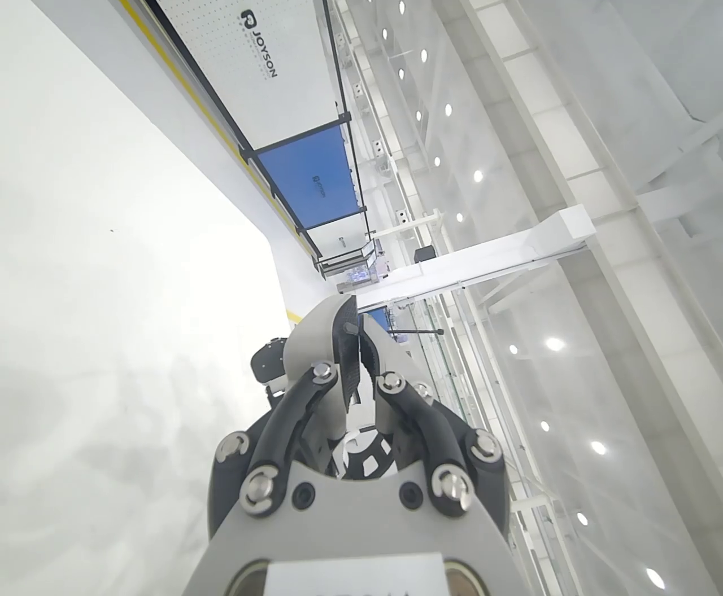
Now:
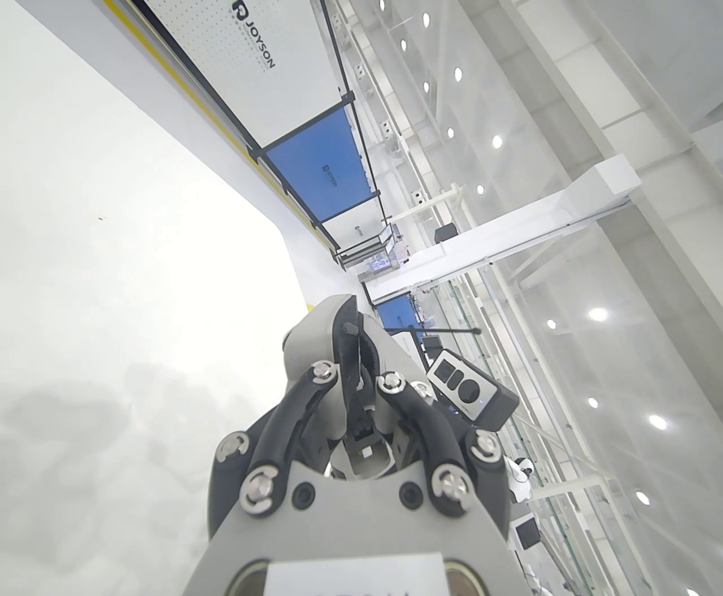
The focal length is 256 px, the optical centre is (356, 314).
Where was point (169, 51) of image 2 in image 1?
[172, 45]
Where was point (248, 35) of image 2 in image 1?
[253, 43]
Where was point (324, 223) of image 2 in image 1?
[309, 231]
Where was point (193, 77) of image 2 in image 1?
[193, 73]
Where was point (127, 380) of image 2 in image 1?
[126, 383]
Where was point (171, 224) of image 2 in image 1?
[173, 236]
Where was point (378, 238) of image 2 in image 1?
[361, 251]
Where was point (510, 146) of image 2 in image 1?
[489, 182]
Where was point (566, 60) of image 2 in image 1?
[541, 115]
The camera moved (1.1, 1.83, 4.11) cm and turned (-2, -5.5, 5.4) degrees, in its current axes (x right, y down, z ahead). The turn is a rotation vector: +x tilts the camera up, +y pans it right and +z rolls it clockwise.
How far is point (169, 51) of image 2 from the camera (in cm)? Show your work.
Same point in image 1: (172, 45)
Lens distortion: too large to triangulate
Depth ≈ 139.4 cm
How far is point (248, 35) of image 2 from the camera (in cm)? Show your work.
Same point in image 1: (253, 43)
Lens distortion: too large to triangulate
Depth ≈ 144.0 cm
